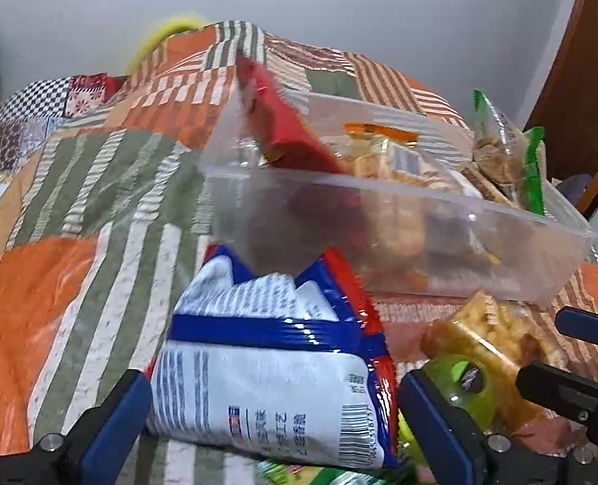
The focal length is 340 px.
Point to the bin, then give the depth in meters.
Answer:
(520, 257), 0.176 meters

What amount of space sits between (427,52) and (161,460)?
1.897 m

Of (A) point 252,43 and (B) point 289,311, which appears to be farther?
(A) point 252,43

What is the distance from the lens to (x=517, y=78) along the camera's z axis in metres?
1.620

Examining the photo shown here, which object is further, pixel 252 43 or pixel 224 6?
pixel 224 6

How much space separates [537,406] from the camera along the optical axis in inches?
4.57

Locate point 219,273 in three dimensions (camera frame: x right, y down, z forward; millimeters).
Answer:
(-33, 13, 135)

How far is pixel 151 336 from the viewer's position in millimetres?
151

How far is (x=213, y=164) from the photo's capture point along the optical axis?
0.136 meters

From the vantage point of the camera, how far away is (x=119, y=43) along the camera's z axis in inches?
42.83

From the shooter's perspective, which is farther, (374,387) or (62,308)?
(62,308)

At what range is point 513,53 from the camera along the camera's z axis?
1.478 metres

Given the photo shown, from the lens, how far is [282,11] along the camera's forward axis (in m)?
1.202

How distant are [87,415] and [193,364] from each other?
4.3cm

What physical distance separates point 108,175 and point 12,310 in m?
0.121

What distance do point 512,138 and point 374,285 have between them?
6.49 inches

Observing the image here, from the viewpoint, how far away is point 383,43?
1398 millimetres

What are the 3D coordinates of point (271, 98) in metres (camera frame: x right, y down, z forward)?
(-0.011, -0.060, 0.130)
